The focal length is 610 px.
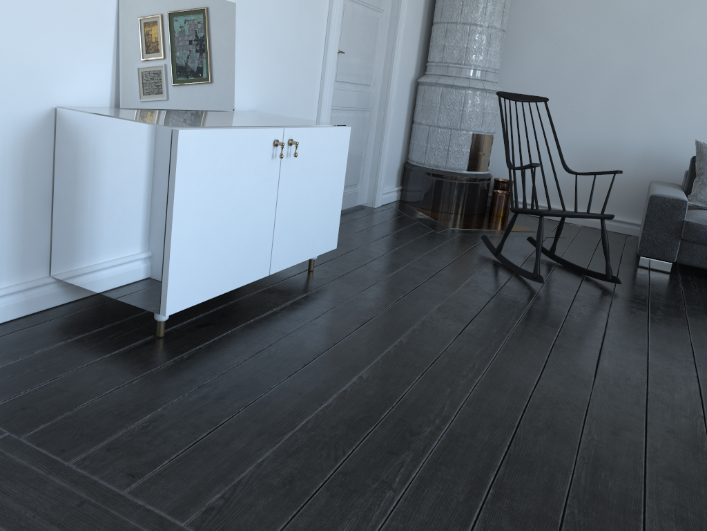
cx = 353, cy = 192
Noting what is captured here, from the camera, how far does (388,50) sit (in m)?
4.62

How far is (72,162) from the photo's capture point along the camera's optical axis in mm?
2095

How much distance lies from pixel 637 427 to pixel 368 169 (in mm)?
3099

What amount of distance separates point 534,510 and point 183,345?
1.21 metres

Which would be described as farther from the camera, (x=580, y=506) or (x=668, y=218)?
(x=668, y=218)

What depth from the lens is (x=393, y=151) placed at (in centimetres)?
502

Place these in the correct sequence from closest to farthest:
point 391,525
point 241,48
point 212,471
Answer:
point 391,525, point 212,471, point 241,48

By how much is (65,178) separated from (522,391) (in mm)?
1721

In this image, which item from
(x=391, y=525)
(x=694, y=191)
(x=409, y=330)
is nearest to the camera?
(x=391, y=525)

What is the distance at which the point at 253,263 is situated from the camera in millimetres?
2386

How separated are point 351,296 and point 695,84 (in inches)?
139

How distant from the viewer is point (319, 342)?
2.21 m

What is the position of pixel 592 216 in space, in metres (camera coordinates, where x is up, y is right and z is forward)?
(-0.13, 1.30, 3.32)

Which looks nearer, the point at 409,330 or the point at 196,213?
the point at 196,213

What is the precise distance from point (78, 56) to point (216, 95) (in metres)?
0.73

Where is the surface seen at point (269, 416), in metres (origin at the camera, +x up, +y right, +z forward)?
(-0.62, -0.23, 1.70)

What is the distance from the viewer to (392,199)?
5130 mm

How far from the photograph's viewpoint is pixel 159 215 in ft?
6.38

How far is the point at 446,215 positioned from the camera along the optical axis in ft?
15.9

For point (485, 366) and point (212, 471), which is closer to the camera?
point (212, 471)

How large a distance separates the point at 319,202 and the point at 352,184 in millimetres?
1752

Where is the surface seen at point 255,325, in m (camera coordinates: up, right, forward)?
(-0.50, -0.37, 2.30)

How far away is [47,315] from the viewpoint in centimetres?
216
